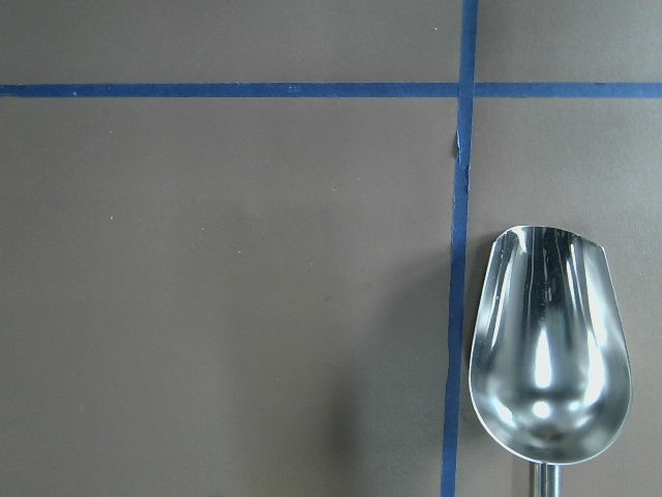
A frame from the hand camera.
Q: Looking at this photo, what's the depth of the steel scoop @ (548, 351)? A rough figure will do.
A: Roughly 313 millimeters.
Q: Taking 140 millimeters as the threshold, is the spot at pixel (303, 108) beyond it from the camera?
A: yep
Q: Check: the spot at pixel (74, 178) nearer than 200 millimeters to camera?
A: nope
Q: How far off is the spot at pixel (426, 201) from whoever took this picture? A rough figure will do.
A: It's 334 millimeters away.
Q: What distance is there between the spot at pixel (303, 108) and the steel scoop @ (548, 351)? A rough figure will do.
A: Around 234 millimeters, point to point.
Q: Between the spot at pixel (595, 221) and the spot at pixel (123, 343), how far is it? A rough figure will do.
A: Approximately 350 millimeters.
Q: What's the distance to the spot at pixel (595, 221) from the camera position? A rough figure will do.
A: I'd say 323 millimeters.
Q: In the actual world, the spot at pixel (74, 178) is how far from the spot at pixel (214, 39)? A rough figure will do.
A: Just about 147 millimeters.
